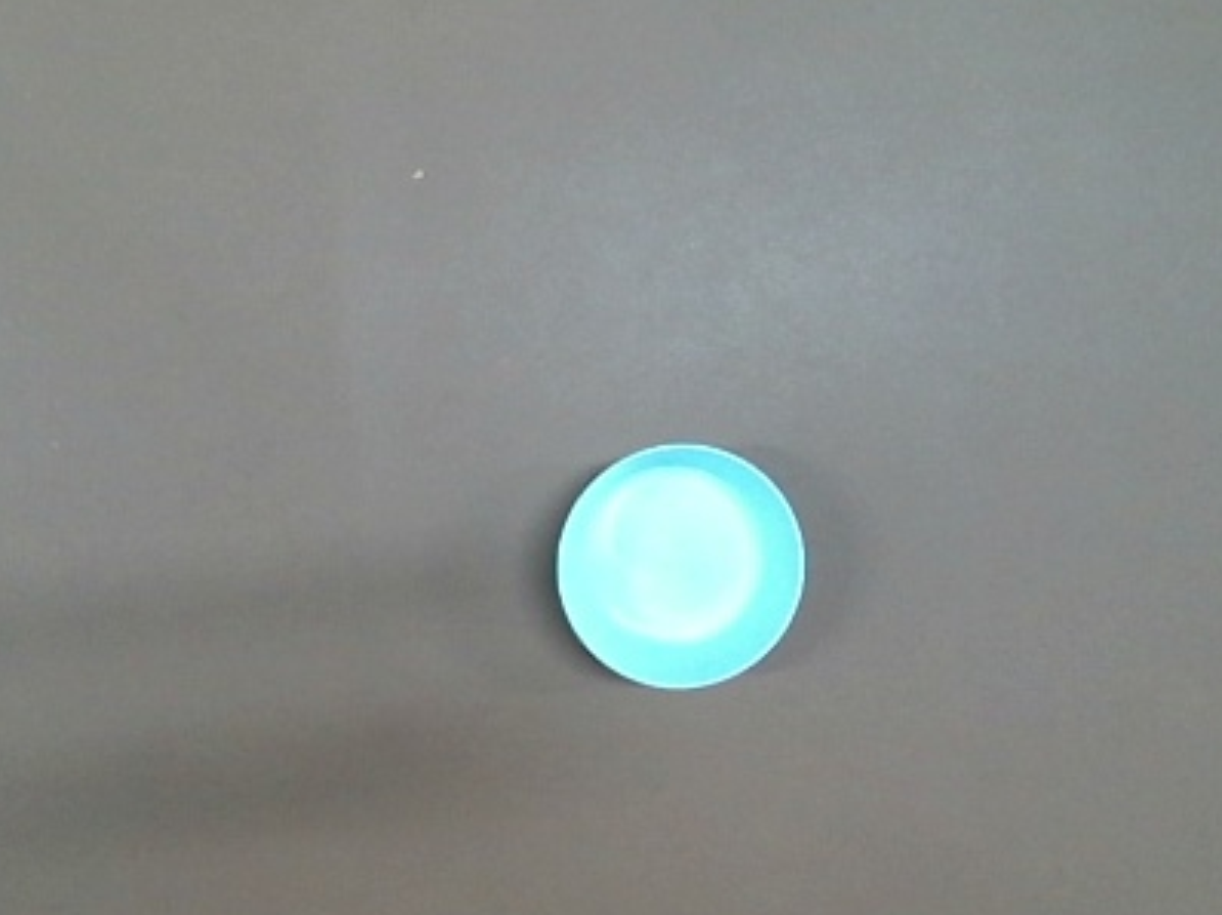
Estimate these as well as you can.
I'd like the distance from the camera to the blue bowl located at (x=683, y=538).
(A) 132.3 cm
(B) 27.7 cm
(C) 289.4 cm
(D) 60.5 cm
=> (D)
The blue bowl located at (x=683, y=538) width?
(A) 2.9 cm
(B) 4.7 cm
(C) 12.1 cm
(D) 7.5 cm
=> (C)
